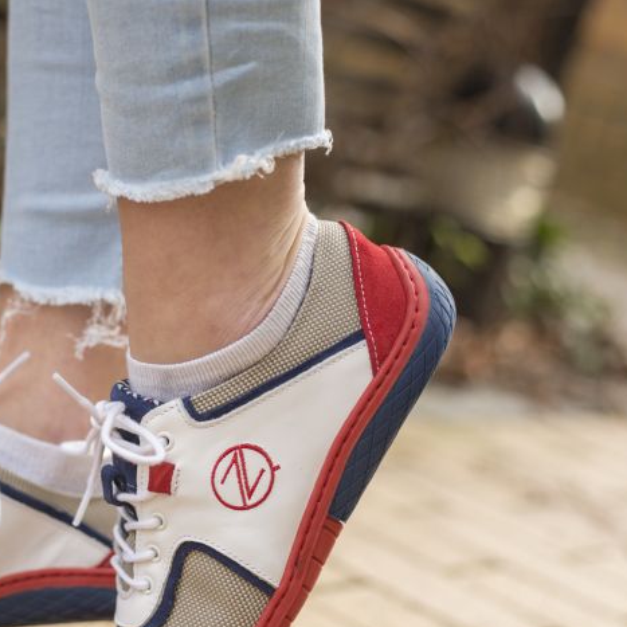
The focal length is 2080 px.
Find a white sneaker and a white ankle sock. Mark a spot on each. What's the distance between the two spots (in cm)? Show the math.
White sneaker: at (246, 501), depth ≈ 81.6 cm
White ankle sock: at (235, 349), depth ≈ 81.0 cm
Offset across the image ≈ 6.0 cm
Depth offset = 81.6 - 81.0 = 0.6 cm
Total distance = √(offset across the image² + depth offset²) = √(6.0² + 0.6²) = 6.0 cm
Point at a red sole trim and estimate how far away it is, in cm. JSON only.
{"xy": [296, 572], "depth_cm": 81.8}
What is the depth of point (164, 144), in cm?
76.9
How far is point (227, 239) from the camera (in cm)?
79.8
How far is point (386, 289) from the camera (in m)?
0.826
